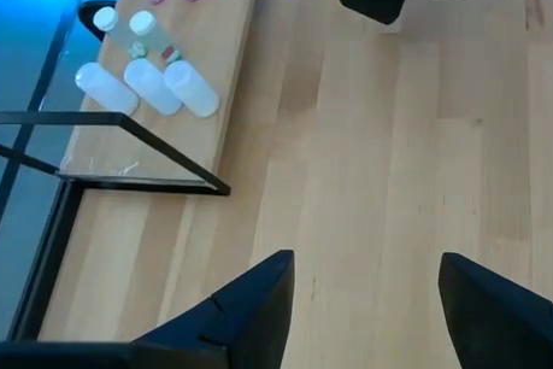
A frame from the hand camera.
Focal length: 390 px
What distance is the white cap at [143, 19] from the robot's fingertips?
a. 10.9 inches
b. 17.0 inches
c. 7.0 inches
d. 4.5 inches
b.
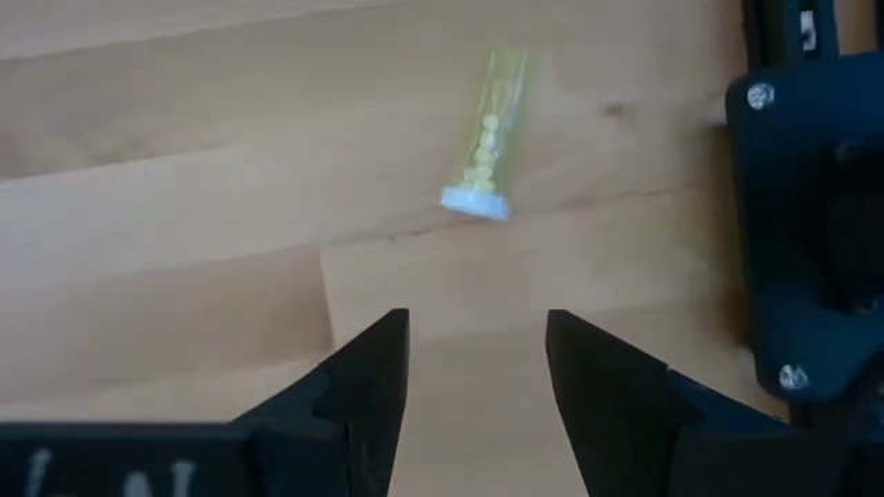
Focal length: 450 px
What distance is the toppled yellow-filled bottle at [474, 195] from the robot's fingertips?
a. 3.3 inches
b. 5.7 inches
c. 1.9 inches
a.
